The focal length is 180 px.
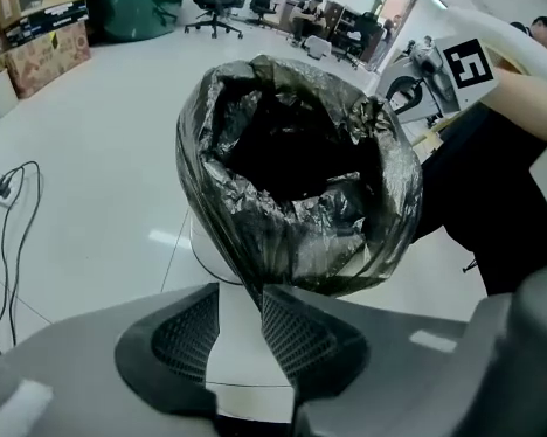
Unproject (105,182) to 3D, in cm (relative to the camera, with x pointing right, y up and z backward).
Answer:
(-43.5, 8.6, -32.8)

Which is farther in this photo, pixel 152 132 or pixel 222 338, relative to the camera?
pixel 152 132

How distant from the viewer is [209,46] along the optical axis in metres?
1.061

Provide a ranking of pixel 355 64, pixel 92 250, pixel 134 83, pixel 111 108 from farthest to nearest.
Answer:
pixel 355 64
pixel 134 83
pixel 111 108
pixel 92 250

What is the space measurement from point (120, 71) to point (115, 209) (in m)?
0.957

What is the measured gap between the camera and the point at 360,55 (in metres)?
2.659

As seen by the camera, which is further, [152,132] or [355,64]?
[355,64]

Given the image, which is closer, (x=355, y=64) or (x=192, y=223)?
(x=192, y=223)

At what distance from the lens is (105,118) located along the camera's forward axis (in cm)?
40.2

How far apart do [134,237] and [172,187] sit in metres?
0.160

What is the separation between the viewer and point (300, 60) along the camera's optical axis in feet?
5.218

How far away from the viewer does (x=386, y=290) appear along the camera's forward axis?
0.518m

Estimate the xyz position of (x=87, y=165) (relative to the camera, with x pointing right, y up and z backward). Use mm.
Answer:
(-528, 143, -318)

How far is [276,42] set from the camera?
6.104 feet

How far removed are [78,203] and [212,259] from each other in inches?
14.82

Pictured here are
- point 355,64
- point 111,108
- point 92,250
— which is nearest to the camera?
point 92,250

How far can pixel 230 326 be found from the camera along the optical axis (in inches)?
12.73

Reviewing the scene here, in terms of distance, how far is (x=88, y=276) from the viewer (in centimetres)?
23.8

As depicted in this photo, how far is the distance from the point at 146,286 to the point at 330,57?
3.990 m

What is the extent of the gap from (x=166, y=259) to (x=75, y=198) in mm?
311

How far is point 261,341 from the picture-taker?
1.100 ft

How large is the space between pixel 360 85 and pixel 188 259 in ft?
8.989

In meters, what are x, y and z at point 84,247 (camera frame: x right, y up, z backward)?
(-0.406, -0.078, -0.254)
